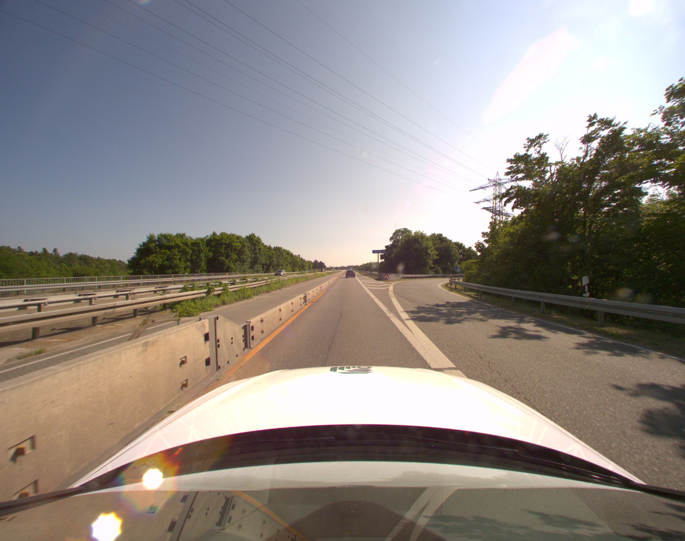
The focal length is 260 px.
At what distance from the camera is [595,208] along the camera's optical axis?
1341cm

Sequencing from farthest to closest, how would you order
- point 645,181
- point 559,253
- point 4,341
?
point 559,253 → point 645,181 → point 4,341

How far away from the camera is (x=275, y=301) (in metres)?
13.7

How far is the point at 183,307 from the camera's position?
9.67 m

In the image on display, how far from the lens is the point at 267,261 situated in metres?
74.7

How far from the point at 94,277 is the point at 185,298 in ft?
64.4

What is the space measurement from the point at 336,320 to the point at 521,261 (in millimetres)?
13378

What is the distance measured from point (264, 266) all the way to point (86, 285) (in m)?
54.5

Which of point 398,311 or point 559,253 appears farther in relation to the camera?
point 559,253

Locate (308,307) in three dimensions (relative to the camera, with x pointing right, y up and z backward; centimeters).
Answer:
(-164, -159, -1078)

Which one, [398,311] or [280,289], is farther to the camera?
[280,289]

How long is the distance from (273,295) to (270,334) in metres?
11.7

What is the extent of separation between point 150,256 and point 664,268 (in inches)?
1883

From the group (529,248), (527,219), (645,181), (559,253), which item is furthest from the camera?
(527,219)

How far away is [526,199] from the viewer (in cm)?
1454

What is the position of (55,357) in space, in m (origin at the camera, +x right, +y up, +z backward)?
(-5.59, -1.67, -4.91)

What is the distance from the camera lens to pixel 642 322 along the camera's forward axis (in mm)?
8379

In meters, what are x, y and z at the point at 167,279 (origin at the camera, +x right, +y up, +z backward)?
(-24.37, -1.36, -34.80)

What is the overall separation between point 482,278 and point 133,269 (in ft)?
153

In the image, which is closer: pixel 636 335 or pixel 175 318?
pixel 636 335

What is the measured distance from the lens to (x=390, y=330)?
21.4 feet

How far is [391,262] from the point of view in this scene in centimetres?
6645

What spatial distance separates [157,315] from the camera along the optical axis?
29.5ft
